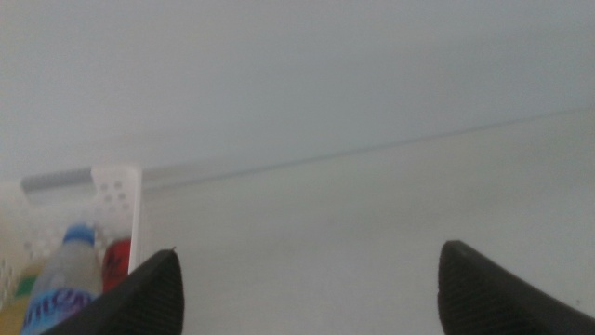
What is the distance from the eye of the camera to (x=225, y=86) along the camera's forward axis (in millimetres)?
577

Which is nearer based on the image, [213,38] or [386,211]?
[213,38]

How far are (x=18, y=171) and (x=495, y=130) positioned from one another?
0.756 m

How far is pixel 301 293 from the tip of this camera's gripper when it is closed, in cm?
40.9

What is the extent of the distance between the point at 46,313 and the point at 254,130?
0.356m

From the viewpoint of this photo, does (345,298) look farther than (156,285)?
Yes

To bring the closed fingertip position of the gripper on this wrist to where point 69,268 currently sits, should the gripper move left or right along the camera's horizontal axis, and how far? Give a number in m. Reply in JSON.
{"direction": "left", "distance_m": 0.234}

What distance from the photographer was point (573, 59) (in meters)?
0.724

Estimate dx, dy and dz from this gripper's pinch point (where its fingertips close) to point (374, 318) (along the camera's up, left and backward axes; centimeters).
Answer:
(-14.1, -7.8, -36.3)

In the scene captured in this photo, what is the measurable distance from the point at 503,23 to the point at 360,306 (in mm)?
470

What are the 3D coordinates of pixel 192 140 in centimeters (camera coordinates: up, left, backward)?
(4.3, 16.0, -61.8)

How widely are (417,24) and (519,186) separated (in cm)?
28.8

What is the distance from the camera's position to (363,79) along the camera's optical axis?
0.631 metres

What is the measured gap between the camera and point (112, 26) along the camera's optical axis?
489 mm

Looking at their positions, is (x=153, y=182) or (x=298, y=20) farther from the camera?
(x=153, y=182)

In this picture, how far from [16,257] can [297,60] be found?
0.424m

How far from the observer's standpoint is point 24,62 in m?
0.485

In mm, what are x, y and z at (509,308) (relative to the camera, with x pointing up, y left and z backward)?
(-27, -41, -83)

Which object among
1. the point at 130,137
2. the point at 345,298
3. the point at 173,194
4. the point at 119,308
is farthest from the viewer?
the point at 173,194

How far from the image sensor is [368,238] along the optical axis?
0.572 meters

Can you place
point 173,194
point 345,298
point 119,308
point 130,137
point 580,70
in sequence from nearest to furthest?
point 119,308 → point 345,298 → point 130,137 → point 173,194 → point 580,70

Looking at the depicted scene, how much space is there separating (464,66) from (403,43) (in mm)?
125

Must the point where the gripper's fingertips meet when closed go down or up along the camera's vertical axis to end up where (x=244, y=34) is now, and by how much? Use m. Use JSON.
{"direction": "up", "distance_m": 0.201}

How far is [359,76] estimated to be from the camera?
2.054 feet

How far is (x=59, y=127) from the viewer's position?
21.50 inches

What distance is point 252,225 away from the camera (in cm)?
59.7

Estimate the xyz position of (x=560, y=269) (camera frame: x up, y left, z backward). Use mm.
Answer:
(-124, -321, -525)
